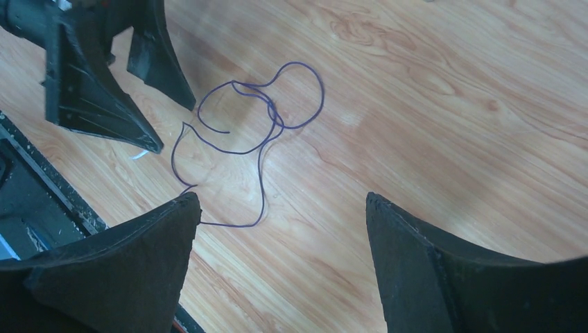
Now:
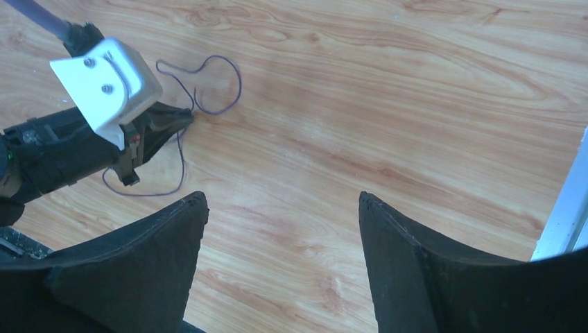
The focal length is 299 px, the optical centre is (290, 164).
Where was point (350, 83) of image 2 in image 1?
[520, 179]
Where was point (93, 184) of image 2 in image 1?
[163, 172]
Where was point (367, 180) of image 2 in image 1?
hidden
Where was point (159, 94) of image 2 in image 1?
moved
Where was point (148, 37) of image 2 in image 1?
[276, 32]
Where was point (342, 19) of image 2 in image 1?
[542, 95]
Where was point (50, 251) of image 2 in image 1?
[100, 221]
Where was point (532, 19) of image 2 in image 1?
out of view
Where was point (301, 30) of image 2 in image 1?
[478, 90]
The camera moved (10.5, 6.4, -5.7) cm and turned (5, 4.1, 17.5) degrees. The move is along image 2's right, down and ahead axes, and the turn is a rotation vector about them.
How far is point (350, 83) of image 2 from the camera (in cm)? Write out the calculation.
Match in image 1: (520, 179)
Lens distortion: small
Without the rotation = (520, 179) rotated by (-5, -4.1, -17.5) degrees = (486, 140)
Parallax in x = 486 - 350 = 136 px
Pixels from centre = 486 - 290 = 196 px
Depth = (focal length * move right - pixels from centre * move ahead) / parallax = (299 * 10.5 - 196 * (-5.7)) / 136 = (3139.5 - (-1117.2)) / 136 = 4256.7 / 136 = 31.3 cm
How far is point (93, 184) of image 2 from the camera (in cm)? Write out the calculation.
Match in image 1: (163, 172)
Lens distortion: small
Without the rotation = (163, 172) rotated by (-5, -4.1, -17.5) degrees = (148, 242)
Parallax in y = 242 - 184 = 58 px
Pixels from centre = 242 - 164 = 78 px
Depth = (focal length * move down - pixels from centre * move ahead) / parallax = (299 * 6.4 - 78 * (-5.7)) / 58 = (1913.6 - (-444.6)) / 58 = 2358.2 / 58 = 40.7 cm
